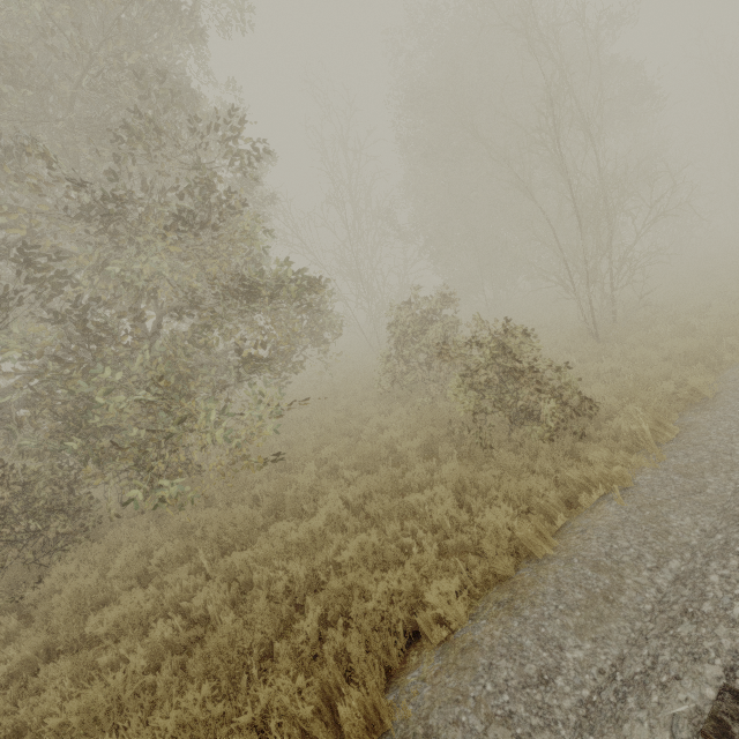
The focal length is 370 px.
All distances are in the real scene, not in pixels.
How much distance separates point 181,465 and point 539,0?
30.0 metres

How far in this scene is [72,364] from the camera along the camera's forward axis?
6395mm

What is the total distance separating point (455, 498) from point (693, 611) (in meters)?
3.40

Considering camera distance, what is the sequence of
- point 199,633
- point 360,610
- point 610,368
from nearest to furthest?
1. point 360,610
2. point 199,633
3. point 610,368

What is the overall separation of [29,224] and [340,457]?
308 inches

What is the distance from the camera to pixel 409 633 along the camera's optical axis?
13.7 feet

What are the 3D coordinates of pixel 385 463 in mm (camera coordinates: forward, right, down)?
(8195, 346, 2087)

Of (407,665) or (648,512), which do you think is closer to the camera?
(407,665)

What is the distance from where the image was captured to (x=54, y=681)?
4.35 metres

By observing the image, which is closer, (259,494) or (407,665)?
(407,665)

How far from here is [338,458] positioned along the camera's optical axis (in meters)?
8.85

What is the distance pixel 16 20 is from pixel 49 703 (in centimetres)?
1172

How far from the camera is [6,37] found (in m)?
7.15

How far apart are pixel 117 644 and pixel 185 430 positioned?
9.61ft

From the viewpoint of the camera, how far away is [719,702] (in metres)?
2.32

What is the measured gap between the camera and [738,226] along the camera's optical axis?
28.2 meters

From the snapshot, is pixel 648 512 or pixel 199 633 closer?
pixel 648 512

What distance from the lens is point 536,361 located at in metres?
6.56

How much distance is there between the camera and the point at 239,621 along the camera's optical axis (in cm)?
475

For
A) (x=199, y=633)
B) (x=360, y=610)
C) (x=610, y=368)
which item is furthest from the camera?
(x=610, y=368)

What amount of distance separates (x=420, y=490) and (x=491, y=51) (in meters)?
23.2

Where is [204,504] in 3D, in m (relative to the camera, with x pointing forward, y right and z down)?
(7.89, -3.52, 2.87)

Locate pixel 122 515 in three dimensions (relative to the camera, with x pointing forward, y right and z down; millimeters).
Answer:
(9242, -6166, 3654)
